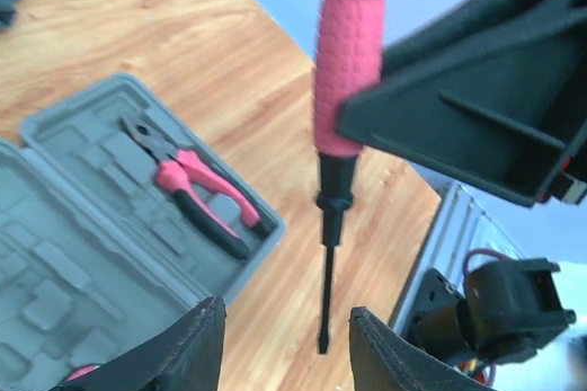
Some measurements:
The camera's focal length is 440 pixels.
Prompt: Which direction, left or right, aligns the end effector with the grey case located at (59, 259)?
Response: To reach the grey case located at (59, 259), the hand has to go left.

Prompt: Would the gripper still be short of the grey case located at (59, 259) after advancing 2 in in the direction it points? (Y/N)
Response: Y

